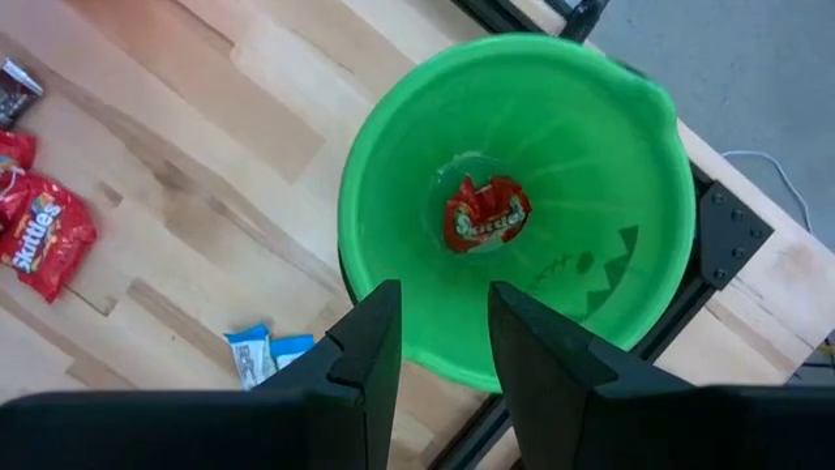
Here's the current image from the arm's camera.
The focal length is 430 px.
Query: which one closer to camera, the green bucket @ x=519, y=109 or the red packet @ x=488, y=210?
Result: the green bucket
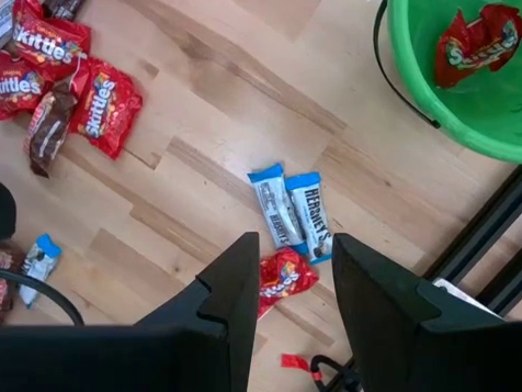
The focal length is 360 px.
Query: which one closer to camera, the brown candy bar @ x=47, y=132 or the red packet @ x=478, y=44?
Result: the red packet
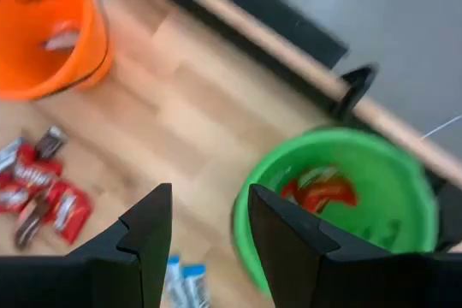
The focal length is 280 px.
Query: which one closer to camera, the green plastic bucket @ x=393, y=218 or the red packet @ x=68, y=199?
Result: the green plastic bucket
